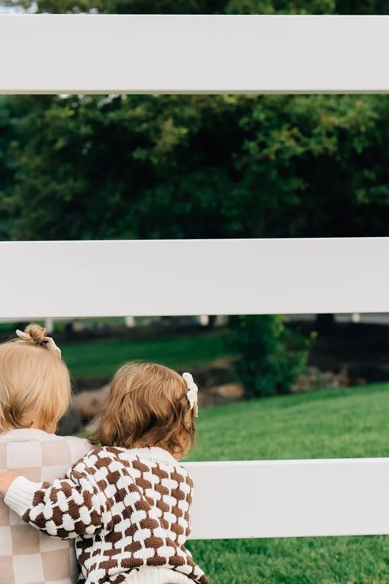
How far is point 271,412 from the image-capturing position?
8.75 meters

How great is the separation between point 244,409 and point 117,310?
26.0ft

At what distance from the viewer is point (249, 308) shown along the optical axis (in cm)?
202

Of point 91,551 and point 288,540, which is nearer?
point 91,551

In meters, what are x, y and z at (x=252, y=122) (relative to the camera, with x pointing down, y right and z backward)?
(-2.22, 0.76, -12.40)

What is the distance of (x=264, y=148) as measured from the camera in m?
12.5

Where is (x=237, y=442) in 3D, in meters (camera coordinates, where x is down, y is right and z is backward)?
(1.05, 0.30, -6.49)

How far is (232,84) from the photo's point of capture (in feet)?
6.67

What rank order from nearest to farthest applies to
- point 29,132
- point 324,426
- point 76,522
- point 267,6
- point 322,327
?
1. point 76,522
2. point 324,426
3. point 267,6
4. point 29,132
5. point 322,327

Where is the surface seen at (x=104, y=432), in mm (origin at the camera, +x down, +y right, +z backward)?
(310, -199, -2033)

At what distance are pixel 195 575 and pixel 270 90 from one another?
1066mm

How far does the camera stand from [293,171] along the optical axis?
1364cm

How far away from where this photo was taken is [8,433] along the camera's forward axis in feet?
6.59

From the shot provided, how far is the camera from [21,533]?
192cm

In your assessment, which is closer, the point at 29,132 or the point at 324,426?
the point at 324,426

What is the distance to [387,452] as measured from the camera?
574 centimetres

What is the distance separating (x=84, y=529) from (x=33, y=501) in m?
0.12

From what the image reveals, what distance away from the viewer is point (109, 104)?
43.8 feet

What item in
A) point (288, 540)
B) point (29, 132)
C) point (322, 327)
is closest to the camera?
point (288, 540)

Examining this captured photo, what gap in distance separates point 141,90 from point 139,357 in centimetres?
1480

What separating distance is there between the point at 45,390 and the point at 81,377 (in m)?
12.7

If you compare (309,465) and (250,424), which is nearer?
(309,465)

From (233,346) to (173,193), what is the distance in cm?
252
